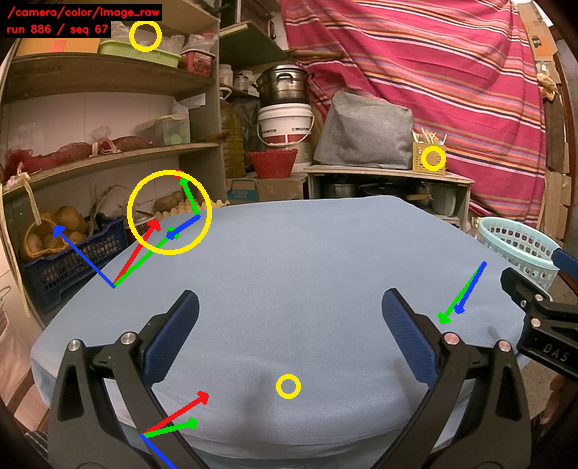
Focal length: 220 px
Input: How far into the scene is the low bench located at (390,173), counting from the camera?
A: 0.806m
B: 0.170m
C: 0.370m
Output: A
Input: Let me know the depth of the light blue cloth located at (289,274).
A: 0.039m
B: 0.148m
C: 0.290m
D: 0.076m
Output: C
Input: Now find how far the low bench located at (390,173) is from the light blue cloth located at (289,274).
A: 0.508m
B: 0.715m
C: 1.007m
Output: B
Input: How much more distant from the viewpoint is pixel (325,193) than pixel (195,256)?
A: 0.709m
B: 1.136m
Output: A
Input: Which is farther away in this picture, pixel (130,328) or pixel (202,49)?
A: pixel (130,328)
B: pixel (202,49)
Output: B
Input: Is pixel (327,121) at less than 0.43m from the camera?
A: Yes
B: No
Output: B
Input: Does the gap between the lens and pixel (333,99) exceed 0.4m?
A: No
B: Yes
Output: B
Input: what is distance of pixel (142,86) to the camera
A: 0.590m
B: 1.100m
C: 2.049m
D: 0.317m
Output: A
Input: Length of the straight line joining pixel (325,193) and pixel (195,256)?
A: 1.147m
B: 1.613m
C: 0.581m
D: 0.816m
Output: D
